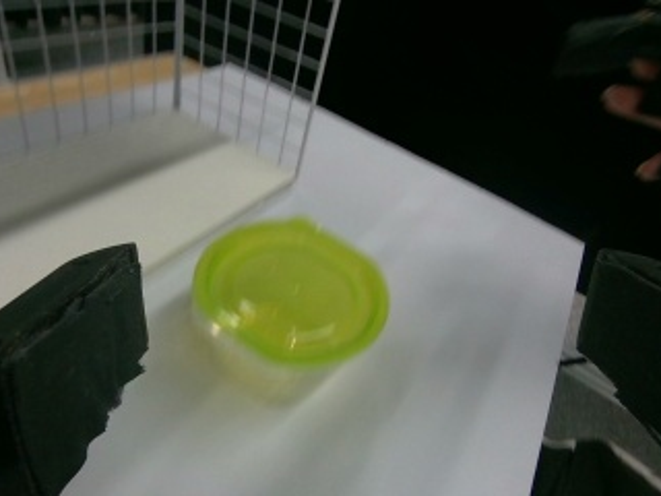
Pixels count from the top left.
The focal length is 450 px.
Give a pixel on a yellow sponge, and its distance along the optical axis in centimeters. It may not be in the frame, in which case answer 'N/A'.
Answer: N/A
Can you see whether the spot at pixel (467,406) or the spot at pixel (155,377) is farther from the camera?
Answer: the spot at pixel (467,406)
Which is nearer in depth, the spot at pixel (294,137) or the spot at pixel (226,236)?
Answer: the spot at pixel (226,236)
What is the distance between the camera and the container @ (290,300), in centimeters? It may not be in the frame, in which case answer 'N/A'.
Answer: about 24.2 cm
